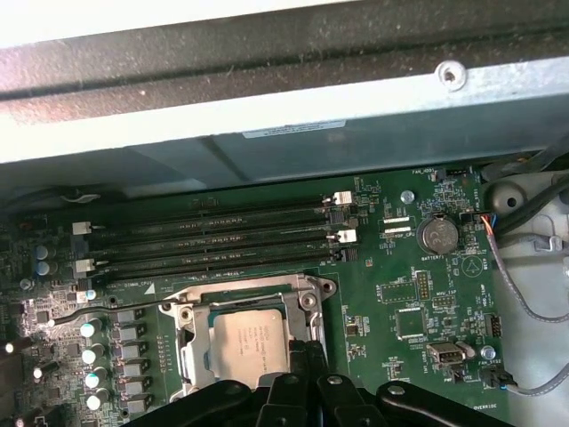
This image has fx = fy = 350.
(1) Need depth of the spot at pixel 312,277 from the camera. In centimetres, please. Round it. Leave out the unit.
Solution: 20
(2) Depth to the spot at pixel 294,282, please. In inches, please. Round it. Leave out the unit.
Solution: 8
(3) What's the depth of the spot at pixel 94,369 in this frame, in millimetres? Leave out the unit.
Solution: 201
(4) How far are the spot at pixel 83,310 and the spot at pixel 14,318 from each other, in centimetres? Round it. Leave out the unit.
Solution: 4
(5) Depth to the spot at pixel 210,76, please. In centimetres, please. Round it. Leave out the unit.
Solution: 6
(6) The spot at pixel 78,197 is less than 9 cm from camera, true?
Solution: No
